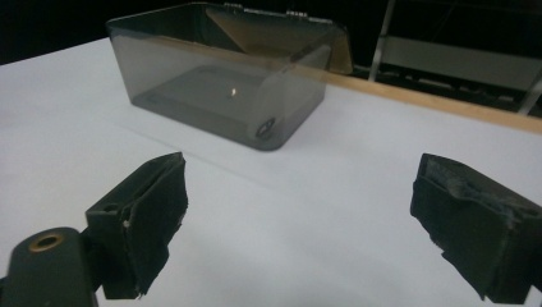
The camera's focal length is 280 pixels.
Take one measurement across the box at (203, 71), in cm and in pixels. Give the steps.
Physical size ≈ 25.1 cm
Opposite edges: (117, 61), (324, 86)
Size in pixels = √((324 − 117)² + (86 − 61)²) = 209 px
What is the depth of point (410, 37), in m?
1.531
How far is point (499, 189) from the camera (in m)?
0.069
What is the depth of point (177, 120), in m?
0.331
